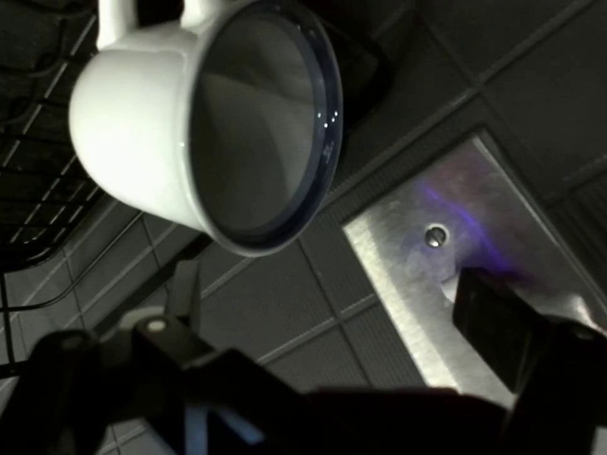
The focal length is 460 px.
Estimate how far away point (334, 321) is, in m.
0.207
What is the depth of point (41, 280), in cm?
39.6
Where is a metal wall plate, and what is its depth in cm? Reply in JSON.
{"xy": [393, 246], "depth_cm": 18.6}
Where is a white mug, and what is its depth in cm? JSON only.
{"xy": [134, 127], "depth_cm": 15.6}
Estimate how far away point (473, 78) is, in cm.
17.1
